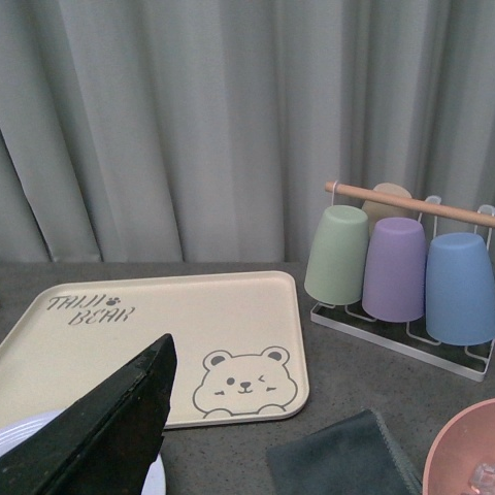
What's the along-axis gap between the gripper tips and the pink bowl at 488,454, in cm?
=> 13
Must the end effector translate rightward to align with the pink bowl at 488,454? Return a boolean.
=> True
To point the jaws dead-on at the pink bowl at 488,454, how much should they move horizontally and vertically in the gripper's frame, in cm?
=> 14 to the right, 24 down
